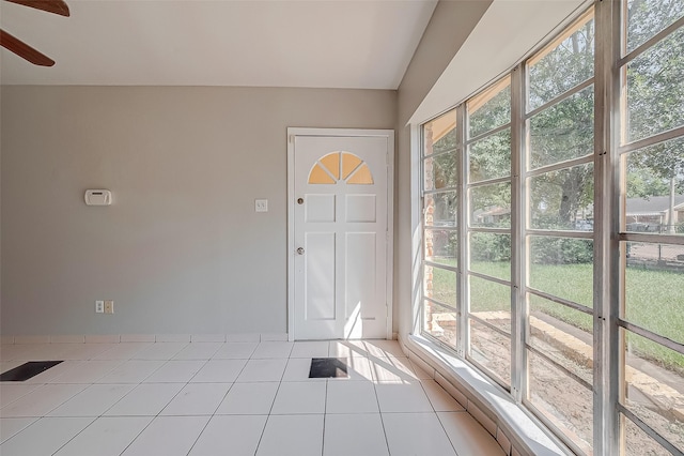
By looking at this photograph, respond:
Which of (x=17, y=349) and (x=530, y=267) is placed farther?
(x=17, y=349)

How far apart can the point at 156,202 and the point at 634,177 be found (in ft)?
10.9

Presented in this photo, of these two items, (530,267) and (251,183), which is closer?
(530,267)

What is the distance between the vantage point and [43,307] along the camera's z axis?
267 centimetres

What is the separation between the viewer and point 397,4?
5.51ft

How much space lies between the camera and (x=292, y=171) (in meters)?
2.69

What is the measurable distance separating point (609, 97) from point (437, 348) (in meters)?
1.86

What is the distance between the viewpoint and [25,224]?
2645 mm

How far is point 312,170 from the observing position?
271 centimetres

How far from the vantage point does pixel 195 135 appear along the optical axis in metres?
2.67

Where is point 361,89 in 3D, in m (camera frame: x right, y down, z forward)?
(0.20, -1.37, 2.71)

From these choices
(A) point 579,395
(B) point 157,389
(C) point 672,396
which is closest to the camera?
(C) point 672,396

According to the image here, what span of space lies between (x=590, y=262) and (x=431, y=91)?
1360mm

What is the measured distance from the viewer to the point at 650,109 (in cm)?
93

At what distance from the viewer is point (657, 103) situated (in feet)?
2.97

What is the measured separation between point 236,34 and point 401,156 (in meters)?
1.64

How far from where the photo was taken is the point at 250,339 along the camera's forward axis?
269 centimetres

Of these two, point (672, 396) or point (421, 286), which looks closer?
point (672, 396)

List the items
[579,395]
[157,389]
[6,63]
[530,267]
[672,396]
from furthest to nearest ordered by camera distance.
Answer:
1. [6,63]
2. [157,389]
3. [530,267]
4. [579,395]
5. [672,396]

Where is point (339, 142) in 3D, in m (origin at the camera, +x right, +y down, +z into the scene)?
(-0.03, -0.85, 2.72)

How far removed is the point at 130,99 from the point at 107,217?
46.4 inches

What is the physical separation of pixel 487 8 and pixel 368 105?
5.36 ft

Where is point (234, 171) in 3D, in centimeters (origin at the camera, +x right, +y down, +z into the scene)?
(-106, -55, 269)
